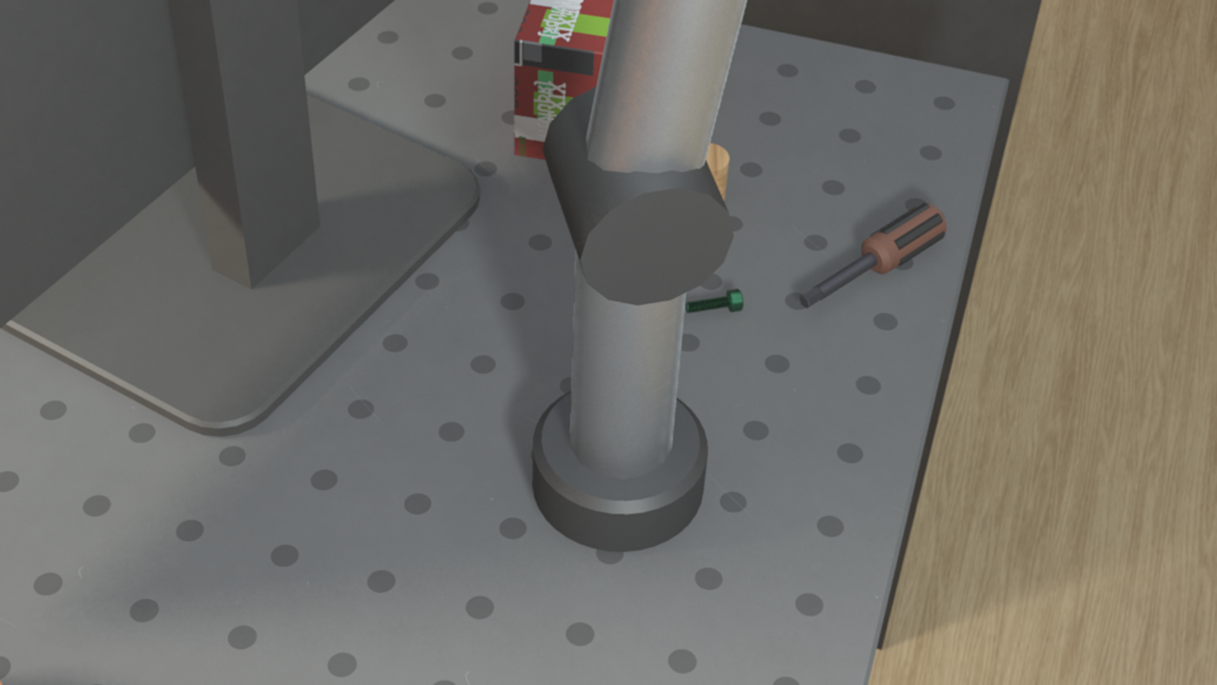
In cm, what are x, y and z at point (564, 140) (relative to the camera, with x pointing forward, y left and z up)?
(72.6, 1.7, 7.8)

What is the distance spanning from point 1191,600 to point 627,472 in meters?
1.333

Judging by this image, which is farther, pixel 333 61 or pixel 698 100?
pixel 333 61

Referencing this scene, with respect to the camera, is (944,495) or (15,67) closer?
(15,67)

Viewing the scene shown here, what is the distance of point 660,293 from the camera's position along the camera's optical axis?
2.387ft

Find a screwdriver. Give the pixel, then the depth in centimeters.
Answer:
(887,249), 95.1 centimeters

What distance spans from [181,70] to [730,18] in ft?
0.993

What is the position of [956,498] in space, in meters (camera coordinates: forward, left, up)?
(2.069, -0.383, -0.172)

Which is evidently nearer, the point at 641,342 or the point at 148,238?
the point at 641,342

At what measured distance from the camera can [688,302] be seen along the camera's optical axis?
0.936 m

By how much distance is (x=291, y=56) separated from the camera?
87.5 centimetres

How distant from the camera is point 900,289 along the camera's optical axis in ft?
3.149

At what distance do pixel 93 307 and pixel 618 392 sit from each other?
11.47 inches

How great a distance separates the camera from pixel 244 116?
86.1cm

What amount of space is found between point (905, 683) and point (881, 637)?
0.052 m

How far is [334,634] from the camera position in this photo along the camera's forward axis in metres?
0.802

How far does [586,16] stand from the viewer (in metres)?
0.980

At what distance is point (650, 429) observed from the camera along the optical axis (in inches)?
31.60
